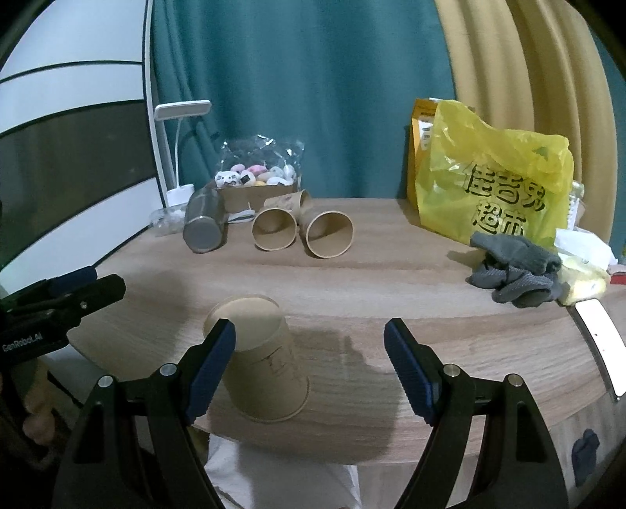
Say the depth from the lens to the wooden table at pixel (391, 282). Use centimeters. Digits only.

32.4

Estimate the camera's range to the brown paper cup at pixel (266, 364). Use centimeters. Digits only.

13.5

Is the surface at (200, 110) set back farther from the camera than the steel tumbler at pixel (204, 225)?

yes

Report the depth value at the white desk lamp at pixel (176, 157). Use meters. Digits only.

0.601

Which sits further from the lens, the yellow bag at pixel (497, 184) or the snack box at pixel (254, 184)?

snack box

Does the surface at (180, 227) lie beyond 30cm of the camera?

yes

